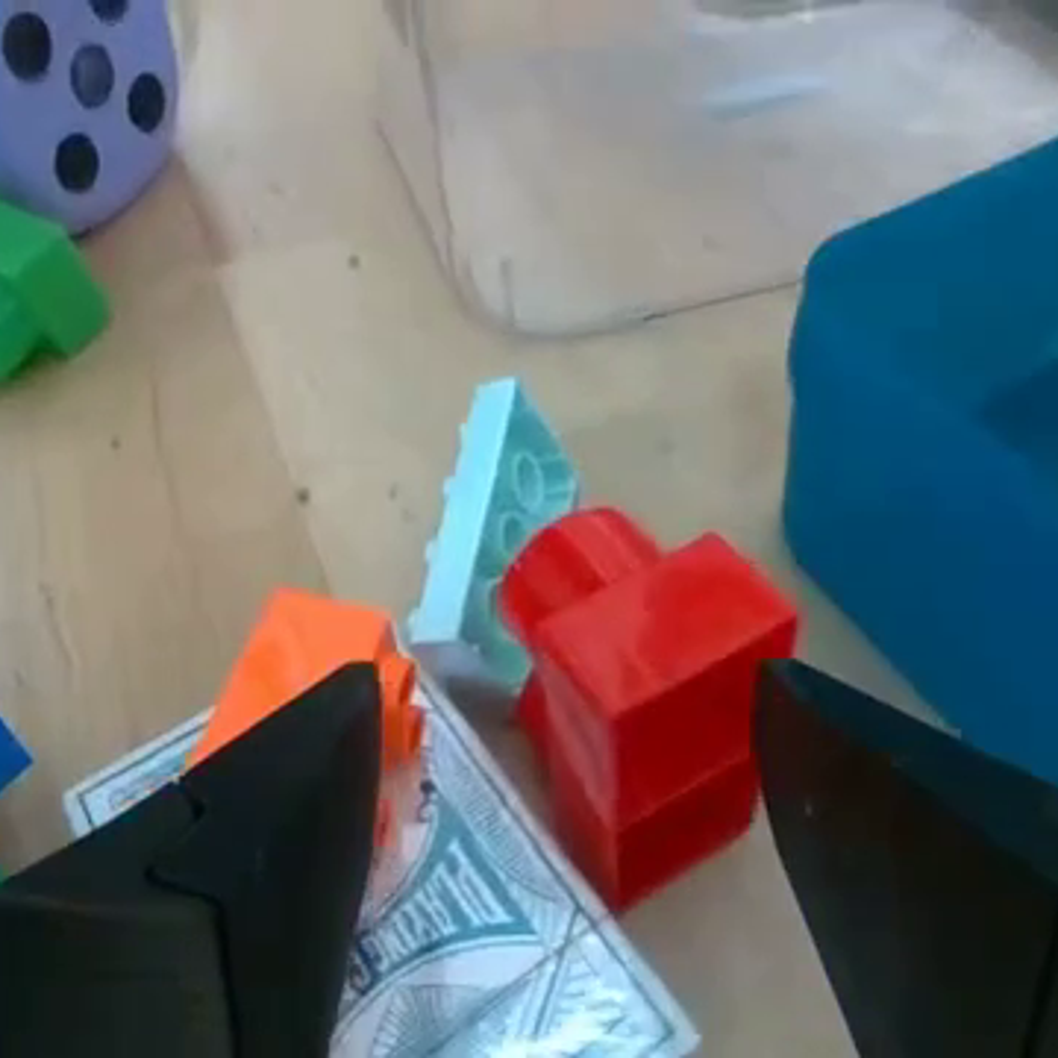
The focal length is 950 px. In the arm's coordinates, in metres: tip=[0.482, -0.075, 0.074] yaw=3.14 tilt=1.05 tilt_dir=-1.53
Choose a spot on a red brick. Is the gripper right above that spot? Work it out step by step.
Red brick: at (645, 700)
Going straight down, the gripper lands at: (565, 869)
Offset right in the image ≈ 0.010 m
Offset up in the image ≈ 0.005 m
Image right, in the arm's axes = (cos(yaw), sin(yaw)) = (cos(3.14), sin(3.14)) = (-1.000, 0.002)
Image up, in the arm's axes = (-sin(yaw), cos(yaw)) = (-0.002, -1.000)
Move = offset right · image right + offset up · image up = 0.010 · (-1.000, 0.002) + 0.005 · (-0.002, -1.000) = (-0.010, -0.005) m
Goal = tip + move = (0.482, -0.075) + (-0.010, -0.005) = (0.472, -0.080) m
Distance to move = √((-0.010)² + (-0.005)²) = 0.011 m
Lined up (within 0.02 m)? 0.011 < 0.02, so yes
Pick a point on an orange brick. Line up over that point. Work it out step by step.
Orange brick: at (298, 636)
Going straight down, the gripper lands at: (565, 869)
Offset right in the image ≈ -0.038 m
Offset up in the image ≈ 0.023 m
Image right, in the arm's axes = (cos(yaw), sin(yaw)) = (cos(3.14), sin(3.14)) = (-1.000, 0.002)
Image up, in the arm's axes = (-sin(yaw), cos(yaw)) = (-0.002, -1.000)
Move = offset right · image right + offset up · image up = -0.038 · (-1.000, 0.002) + 0.023 · (-0.002, -1.000) = (0.038, -0.023) m
Goal = tip + move = (0.482, -0.075) + (0.038, -0.023) = (0.520, -0.098) m
Distance to move = √(0.038² + (-0.023)²) = 0.044 m
Lined up before the move (within 0.02 m)? 0.044 ≥ 0.02, so no
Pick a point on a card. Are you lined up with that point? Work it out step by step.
Card: at (409, 897)
Going straight down, the gripper lands at: (565, 869)
Offset right in the image ≈ -0.025 m
Offset up in the image ≈ -0.004 m
Image right, in the arm's axes = (cos(yaw), sin(yaw)) = (cos(3.14), sin(3.14)) = (-1.000, 0.002)
Image up, in the arm's axes = (-sin(yaw), cos(yaw)) = (-0.002, -1.000)
Move = offset right · image right + offset up · image up = -0.025 · (-1.000, 0.002) + (-0.004) · (-0.002, -1.000) = (0.025, 0.004) m
Goal = tip + move = (0.482, -0.075) + (0.025, 0.004) = (0.507, -0.071) m
Distance to move = √(0.025² + 0.004²) = 0.025 m
Lined up (within 0.02 m)? 0.025 ≥ 0.02, so no
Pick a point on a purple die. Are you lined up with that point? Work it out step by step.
Purple die: at (7, 89)
Going straight down, the gripper lands at: (565, 869)
Offset right in the image ≈ -0.130 m
Offset up in the image ≈ 0.185 m
Image right, in the arm's axes = (cos(yaw), sin(yaw)) = (cos(3.14), sin(3.14)) = (-1.000, 0.002)
Image up, in the arm's axes = (-sin(yaw), cos(yaw)) = (-0.002, -1.000)
Move = offset right · image right + offset up · image up = -0.130 · (-1.000, 0.002) + 0.185 · (-0.002, -1.000) = (0.130, -0.185) m
Goal = tip + move = (0.482, -0.075) + (0.130, -0.185) = (0.612, -0.260) m
Distance to move = √(0.130² + (-0.185)²) = 0.226 m
Lined up (within 0.02 m)? 0.226 ≥ 0.02, so no
